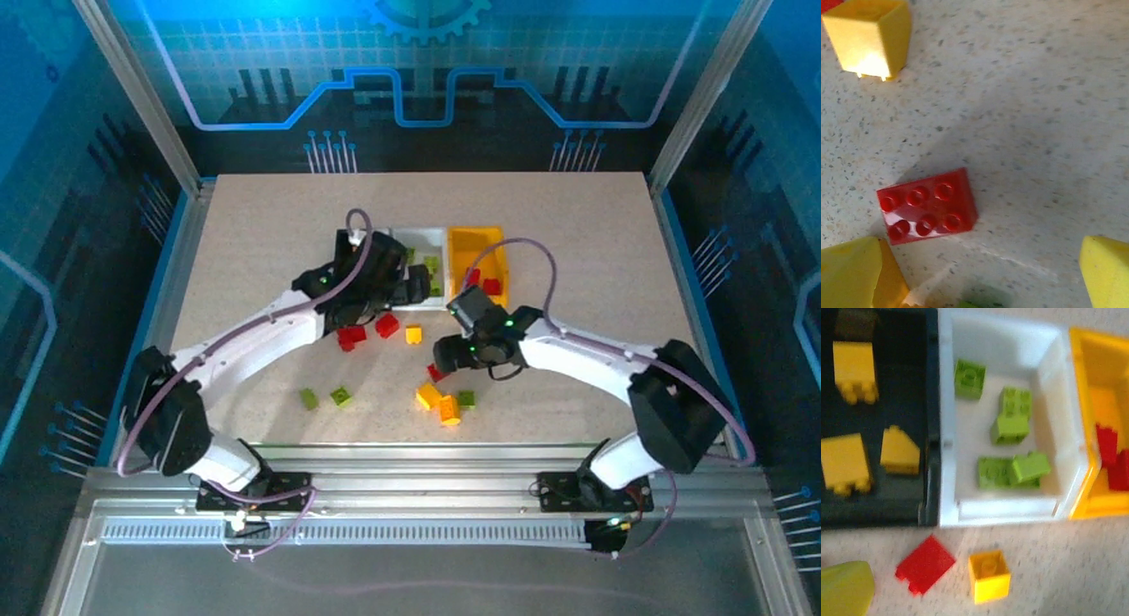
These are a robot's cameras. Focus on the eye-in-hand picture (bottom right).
What's the actual width across the red brick located at (924,564)? Report lengths in millimetres. Tell me briefly.
Measured across, the red brick located at (924,564) comes to 38 millimeters.
How far off is the red brick located at (924,564) from whoever took this picture? Report lengths in millimetres. Tell me briefly.
The camera sees the red brick located at (924,564) at a depth of 220 millimeters.
What's the depth to the yellow-orange brick located at (989,575)? Report lengths in millimetres. Tell me briefly.
Looking through the camera, the yellow-orange brick located at (989,575) is about 235 millimeters away.
